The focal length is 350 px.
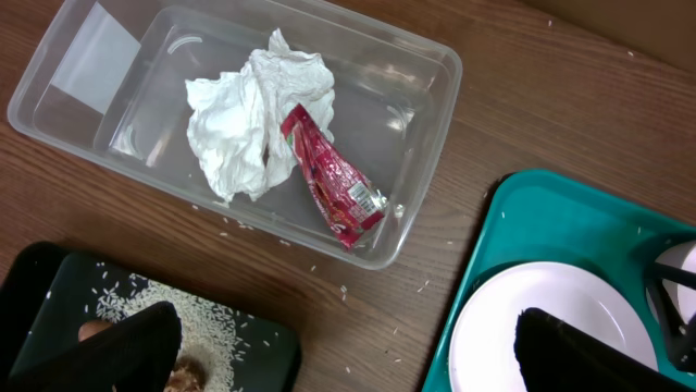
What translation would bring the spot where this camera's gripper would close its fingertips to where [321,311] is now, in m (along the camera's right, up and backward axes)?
(-0.027, -0.079, -0.252)

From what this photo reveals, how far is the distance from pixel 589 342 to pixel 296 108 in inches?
11.93

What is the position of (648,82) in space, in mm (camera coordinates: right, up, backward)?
(334, 129, -391)

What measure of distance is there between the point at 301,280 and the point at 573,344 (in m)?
0.30

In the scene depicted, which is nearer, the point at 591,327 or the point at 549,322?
the point at 549,322

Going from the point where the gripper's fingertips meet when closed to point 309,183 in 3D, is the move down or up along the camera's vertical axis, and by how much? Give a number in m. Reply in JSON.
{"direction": "up", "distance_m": 0.047}

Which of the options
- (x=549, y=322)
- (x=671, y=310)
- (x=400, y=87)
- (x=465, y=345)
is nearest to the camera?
(x=549, y=322)

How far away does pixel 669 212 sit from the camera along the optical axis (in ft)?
1.20

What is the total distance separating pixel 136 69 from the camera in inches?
14.58

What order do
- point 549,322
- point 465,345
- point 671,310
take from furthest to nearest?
point 465,345 > point 671,310 > point 549,322

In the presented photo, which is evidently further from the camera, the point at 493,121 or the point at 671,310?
the point at 493,121

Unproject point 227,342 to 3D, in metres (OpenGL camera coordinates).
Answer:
(-0.117, -0.139, -0.338)

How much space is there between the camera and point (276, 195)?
361 mm

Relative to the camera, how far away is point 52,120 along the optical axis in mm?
306

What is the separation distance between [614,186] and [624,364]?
1.267ft

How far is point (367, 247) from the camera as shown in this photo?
0.35m

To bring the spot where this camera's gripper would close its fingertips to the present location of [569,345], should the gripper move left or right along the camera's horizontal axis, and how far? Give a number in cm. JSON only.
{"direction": "right", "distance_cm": 4.7}

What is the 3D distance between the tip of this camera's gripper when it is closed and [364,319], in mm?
266

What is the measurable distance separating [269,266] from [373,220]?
11.4cm

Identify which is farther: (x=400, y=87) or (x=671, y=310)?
(x=400, y=87)

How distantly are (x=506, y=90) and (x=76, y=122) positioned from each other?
1.430ft

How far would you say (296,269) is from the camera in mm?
354

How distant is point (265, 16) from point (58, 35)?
0.563ft

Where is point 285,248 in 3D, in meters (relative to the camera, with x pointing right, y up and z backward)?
(-0.065, -0.052, -0.357)

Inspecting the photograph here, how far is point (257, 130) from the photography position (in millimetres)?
346

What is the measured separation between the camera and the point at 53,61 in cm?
28.6

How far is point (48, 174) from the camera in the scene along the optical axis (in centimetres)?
36.8
